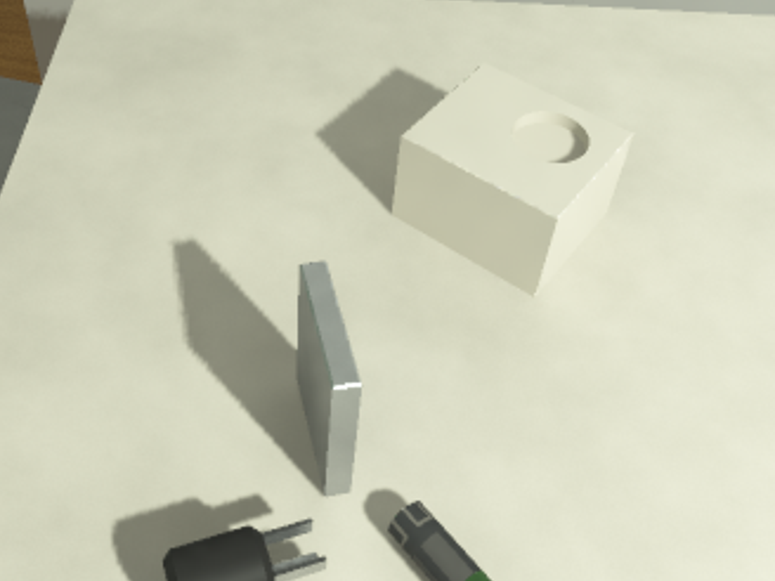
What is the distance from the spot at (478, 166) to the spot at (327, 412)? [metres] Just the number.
0.125
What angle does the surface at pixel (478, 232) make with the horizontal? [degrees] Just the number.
90
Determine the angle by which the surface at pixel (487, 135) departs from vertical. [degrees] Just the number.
90
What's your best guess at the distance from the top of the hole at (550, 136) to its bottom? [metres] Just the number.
0.006
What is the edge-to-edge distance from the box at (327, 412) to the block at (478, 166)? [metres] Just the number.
0.083
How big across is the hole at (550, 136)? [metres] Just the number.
0.030
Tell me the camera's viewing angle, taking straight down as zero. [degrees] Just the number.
39
